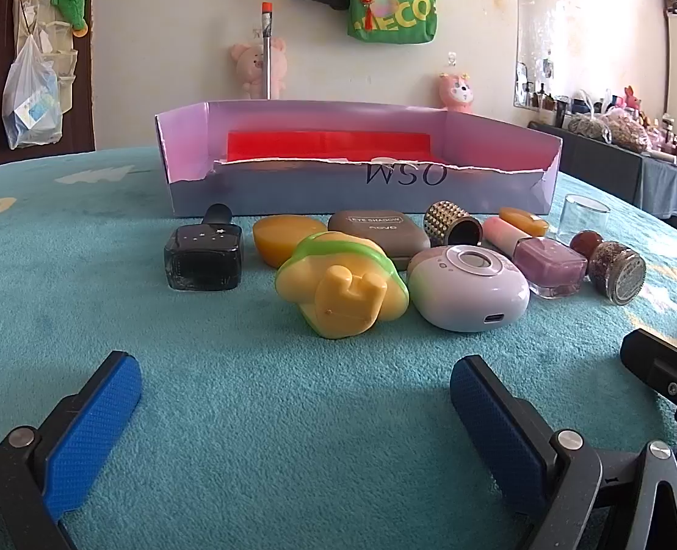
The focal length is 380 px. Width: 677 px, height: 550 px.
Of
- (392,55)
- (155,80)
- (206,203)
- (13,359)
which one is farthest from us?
(392,55)

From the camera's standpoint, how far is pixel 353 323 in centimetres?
12.5

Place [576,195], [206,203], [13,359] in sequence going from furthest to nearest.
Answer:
[576,195]
[206,203]
[13,359]

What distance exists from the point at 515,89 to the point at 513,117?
5.01 inches

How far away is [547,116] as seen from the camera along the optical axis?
4.527 ft

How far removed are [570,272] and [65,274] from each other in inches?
10.16

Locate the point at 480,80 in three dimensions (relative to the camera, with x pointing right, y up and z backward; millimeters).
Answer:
(613, 783, -1336)

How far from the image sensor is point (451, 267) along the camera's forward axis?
142 mm

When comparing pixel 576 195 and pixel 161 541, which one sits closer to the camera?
pixel 161 541

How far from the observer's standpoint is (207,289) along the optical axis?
15.7cm

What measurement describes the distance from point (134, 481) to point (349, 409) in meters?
0.063

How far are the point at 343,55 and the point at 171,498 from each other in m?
1.421

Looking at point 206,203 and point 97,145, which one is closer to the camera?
point 206,203

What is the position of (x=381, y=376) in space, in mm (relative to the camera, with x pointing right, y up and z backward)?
(15, -33, -120)

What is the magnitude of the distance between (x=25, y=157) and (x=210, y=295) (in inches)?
39.81

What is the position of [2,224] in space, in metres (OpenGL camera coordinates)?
(-0.260, 0.035, -0.205)

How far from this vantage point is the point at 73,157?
1.437 ft

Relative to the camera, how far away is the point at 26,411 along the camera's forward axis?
0.266 feet

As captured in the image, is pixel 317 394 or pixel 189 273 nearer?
pixel 317 394

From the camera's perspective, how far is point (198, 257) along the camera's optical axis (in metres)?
0.152

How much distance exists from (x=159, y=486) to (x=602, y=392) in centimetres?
14.6

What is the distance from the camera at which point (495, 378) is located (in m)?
0.094

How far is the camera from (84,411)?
0.228ft
